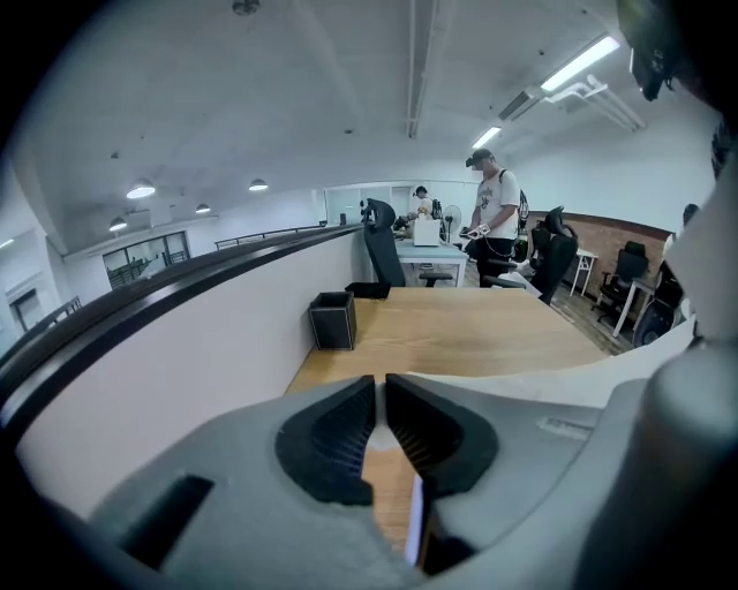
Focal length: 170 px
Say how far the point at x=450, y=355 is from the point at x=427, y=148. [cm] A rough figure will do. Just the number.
550
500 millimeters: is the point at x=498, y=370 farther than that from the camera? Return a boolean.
false
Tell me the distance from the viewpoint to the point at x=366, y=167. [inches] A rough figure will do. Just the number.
167
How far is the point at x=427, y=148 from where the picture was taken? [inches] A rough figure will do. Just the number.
151
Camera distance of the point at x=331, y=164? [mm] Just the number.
4073
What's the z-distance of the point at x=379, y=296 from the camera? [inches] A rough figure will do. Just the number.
26
